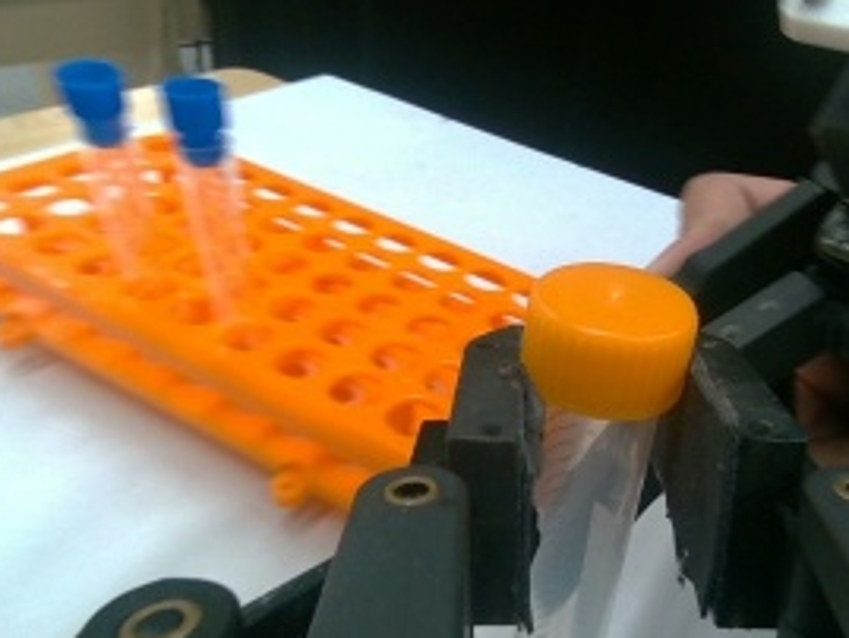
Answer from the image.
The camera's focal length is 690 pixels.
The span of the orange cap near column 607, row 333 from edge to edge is 2.3cm.
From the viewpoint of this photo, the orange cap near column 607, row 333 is 8.7cm away.
